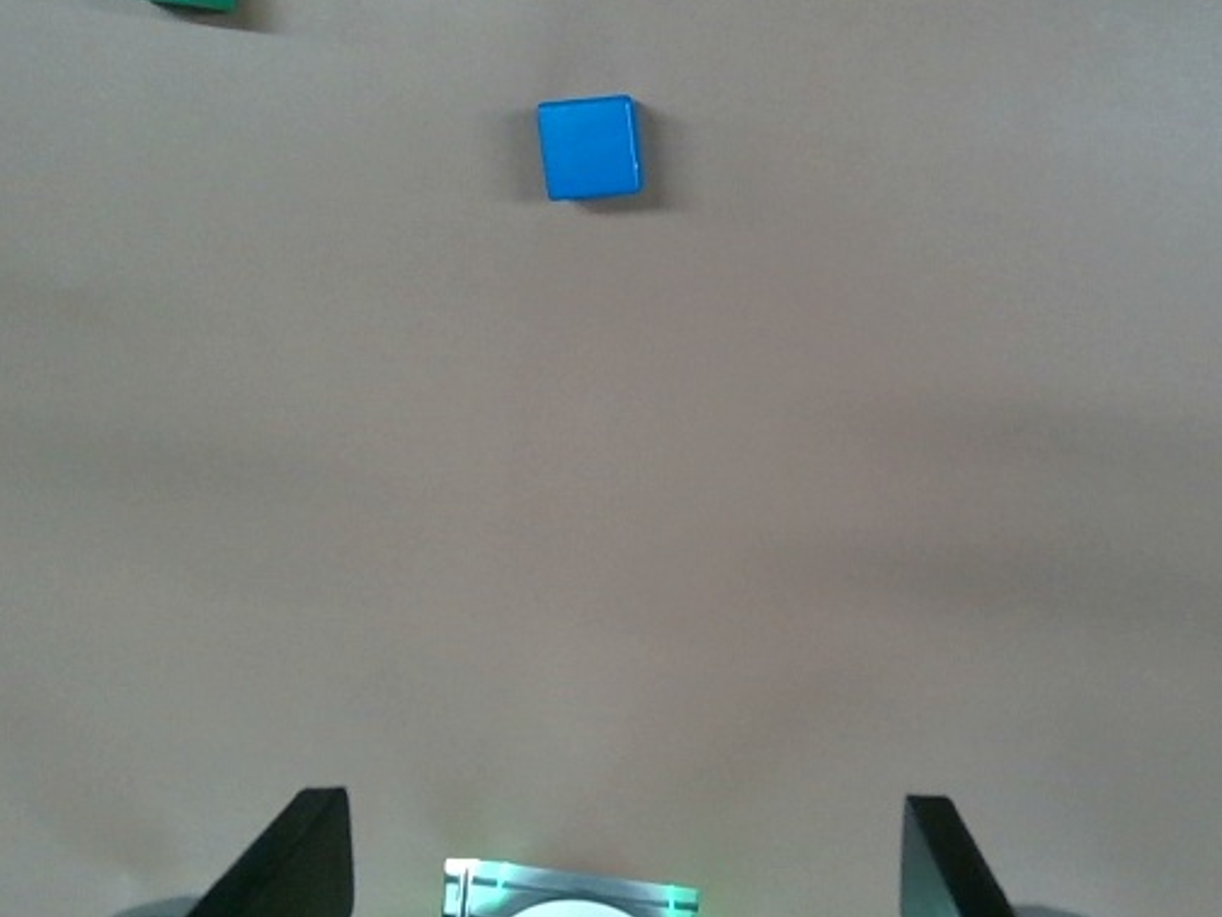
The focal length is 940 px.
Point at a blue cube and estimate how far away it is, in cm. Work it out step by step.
Position in the image: (587, 137)
Edge pixels: (584, 97), (596, 198)
Apparent size = sqrt((596 - 584)**2 + (198 - 97)**2) = 102 px
Real size ~ 5.0 cm
Distance = focal length * real size / apparent size = 940 * 5.0 / 102 = 46.1 cm
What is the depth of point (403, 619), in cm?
64.0
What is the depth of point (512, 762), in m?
0.681
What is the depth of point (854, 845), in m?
0.709
